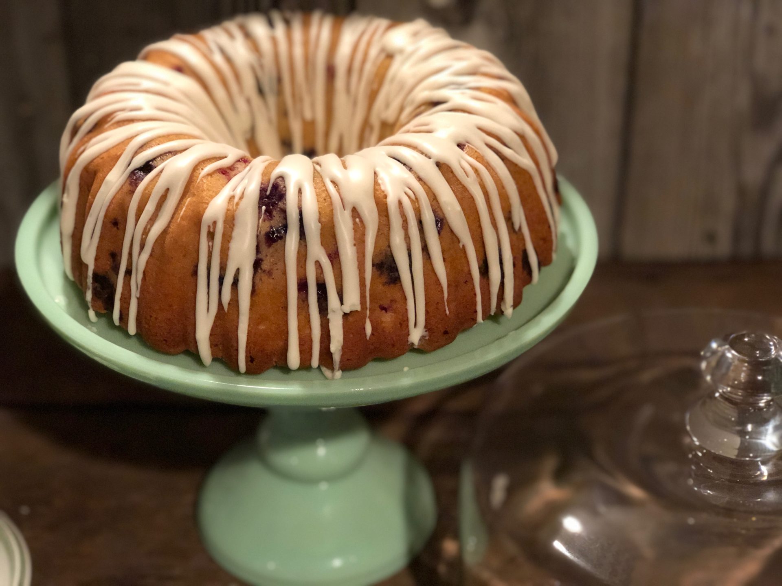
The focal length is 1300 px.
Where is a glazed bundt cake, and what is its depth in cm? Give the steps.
Position in the image: (306, 191)
Endpoints: (64, 199), (553, 180)
Apparent size = sqrt((553 - 64)**2 + (199 - 180)**2) = 489 px
Real size ~ 24.2 cm
Depth = focal length * real size / apparent size = 1300 * 24.2 / 489 = 64.3 cm
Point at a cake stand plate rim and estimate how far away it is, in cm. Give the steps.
Position in the image: (293, 383)
Endpoints: (58, 332), (570, 309)
Apparent size = sqrt((570 - 58)**2 + (332 - 309)**2) = 513 px
Real size ~ 24.8 cm
Depth = focal length * real size / apparent size = 1300 * 24.8 / 513 = 62.8 cm
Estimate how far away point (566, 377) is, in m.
0.766
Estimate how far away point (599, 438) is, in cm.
71.3
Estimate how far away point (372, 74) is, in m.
0.749
